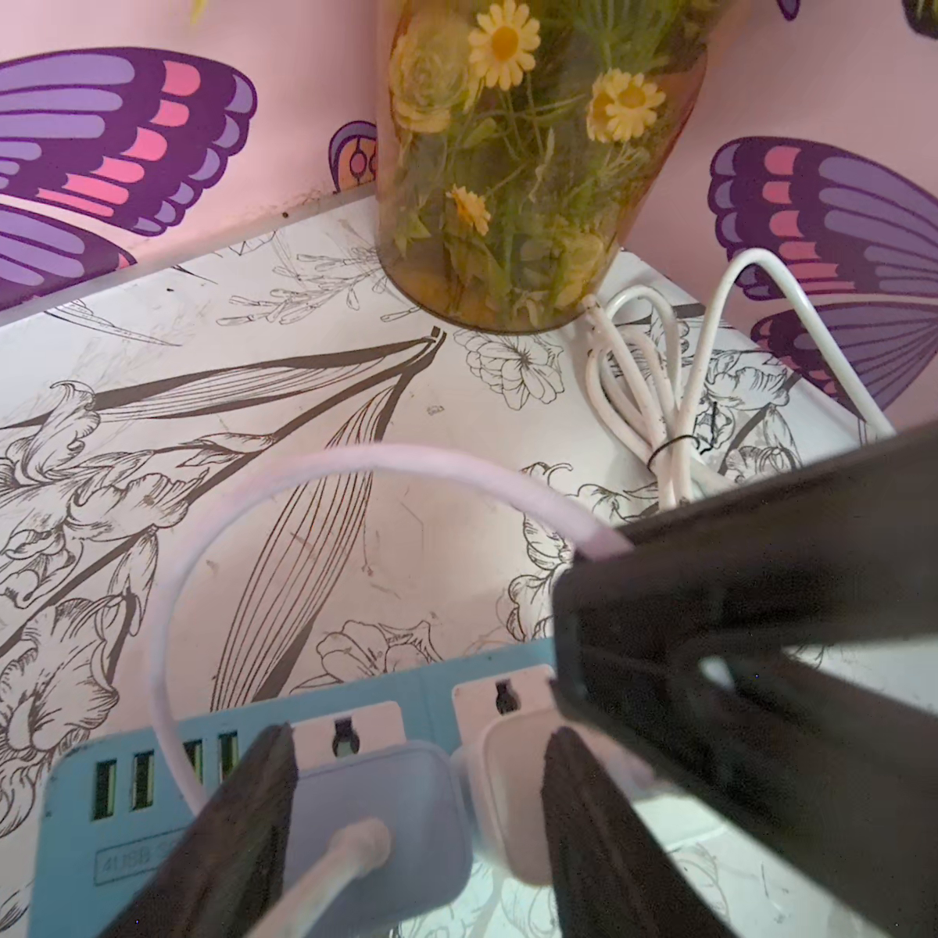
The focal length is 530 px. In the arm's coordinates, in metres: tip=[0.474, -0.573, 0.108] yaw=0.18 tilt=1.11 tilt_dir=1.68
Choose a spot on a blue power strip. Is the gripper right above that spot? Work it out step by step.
Blue power strip: pixel (115, 822)
Spot straight below the gripper: (405, 778)
Offset right in the image ≈ -0.070 m
Offset up in the image ≈ -0.006 m
Image right, in the arm's axes = (cos(yaw), sin(yaw)) = (cos(0.18), sin(0.18)) = (0.984, 0.179)
Image up, in the arm's axes = (-sin(yaw), cos(yaw)) = (-0.179, 0.984)
Move = offset right × image right + offset up × image up = -0.070 × (0.984, 0.179) + (-0.006) × (-0.179, 0.984) = (-0.068, -0.018) m
Target = tip + move = (0.474, -0.573) + (-0.068, -0.018) = (0.406, -0.591) m
Length of the move = √((-0.068)² + (-0.018)²) = 0.070 m
Lined up (within 0.02 m)? 0.070 ≥ 0.02, so no
